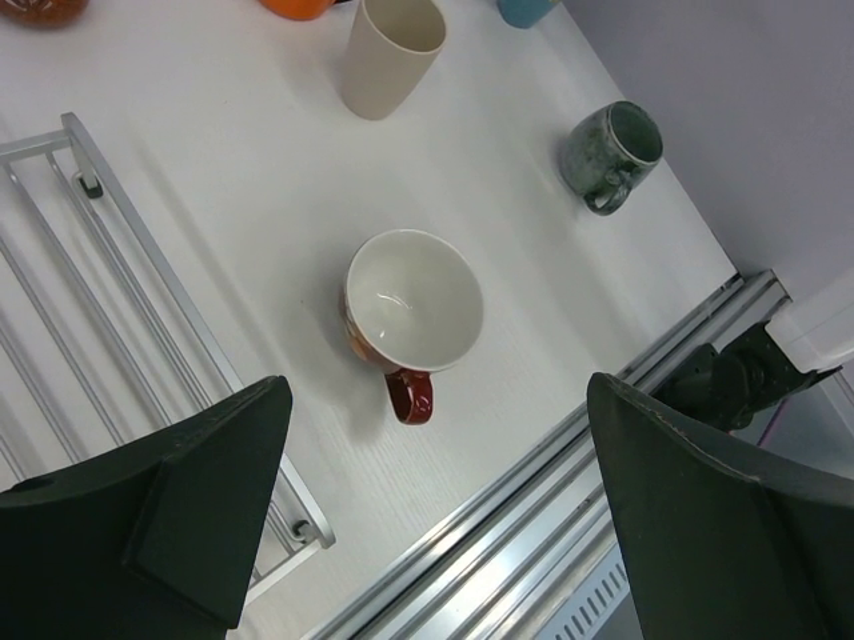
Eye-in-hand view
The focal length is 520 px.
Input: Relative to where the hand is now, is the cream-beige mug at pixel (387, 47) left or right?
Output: Left
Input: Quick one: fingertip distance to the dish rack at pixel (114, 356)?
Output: 0.304 m
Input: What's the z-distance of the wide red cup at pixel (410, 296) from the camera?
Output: 0.452 m
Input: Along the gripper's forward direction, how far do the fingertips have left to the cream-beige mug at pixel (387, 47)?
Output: 0.357 m
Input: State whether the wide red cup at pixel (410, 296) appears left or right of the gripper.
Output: Left
